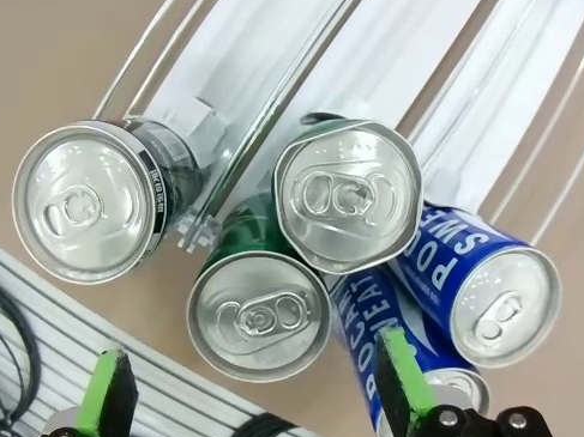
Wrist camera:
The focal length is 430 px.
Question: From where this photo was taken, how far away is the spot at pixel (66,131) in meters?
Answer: About 0.128 m.

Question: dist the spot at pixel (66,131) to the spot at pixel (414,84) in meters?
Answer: Close to 0.211 m.

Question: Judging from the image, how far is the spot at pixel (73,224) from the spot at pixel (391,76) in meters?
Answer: 0.209 m or so.

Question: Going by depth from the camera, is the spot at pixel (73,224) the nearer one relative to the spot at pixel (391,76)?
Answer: Yes.

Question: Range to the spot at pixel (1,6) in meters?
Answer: Around 0.240 m.

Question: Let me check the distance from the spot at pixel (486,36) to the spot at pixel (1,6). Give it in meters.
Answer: Approximately 0.344 m.

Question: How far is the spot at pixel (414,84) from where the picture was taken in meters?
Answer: Estimated at 0.263 m.

